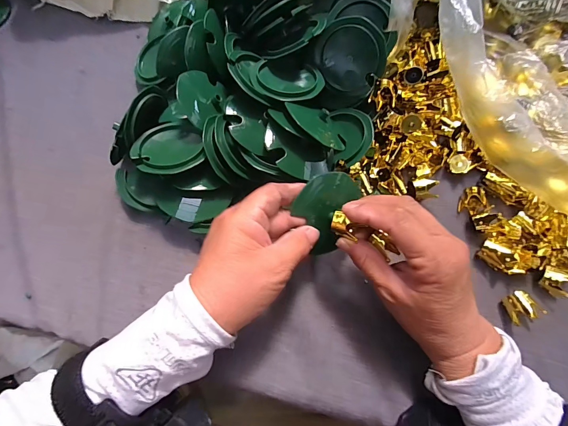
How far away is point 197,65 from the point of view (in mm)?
323

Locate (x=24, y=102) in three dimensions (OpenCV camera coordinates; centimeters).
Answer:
(-31.6, -13.6, 38.0)

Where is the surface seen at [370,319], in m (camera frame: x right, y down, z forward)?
(0.082, 0.101, 0.300)

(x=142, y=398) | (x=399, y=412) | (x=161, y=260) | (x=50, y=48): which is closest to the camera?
(x=142, y=398)

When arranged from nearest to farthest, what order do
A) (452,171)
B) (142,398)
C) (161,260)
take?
(142,398) → (161,260) → (452,171)

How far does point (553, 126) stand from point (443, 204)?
12.0cm

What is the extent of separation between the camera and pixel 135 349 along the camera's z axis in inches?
7.87

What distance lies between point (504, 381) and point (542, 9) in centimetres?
39.4

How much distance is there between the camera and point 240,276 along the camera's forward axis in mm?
210

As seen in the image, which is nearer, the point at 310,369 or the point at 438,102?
the point at 310,369

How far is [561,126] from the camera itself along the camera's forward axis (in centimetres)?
28.2

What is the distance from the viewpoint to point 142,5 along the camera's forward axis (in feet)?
1.42

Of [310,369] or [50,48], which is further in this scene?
[50,48]

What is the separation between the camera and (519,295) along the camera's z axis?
0.974 ft

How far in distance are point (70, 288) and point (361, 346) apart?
0.913 ft

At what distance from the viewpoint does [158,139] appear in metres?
0.31

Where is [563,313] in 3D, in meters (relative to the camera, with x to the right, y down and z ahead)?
(0.276, 0.099, 0.309)

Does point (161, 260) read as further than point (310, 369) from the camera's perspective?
Yes

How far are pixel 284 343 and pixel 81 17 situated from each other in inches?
19.73

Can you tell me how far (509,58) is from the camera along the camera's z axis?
13.21 inches

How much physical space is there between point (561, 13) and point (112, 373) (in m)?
0.55

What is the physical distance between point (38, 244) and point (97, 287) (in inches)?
3.05

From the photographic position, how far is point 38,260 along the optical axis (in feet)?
1.02
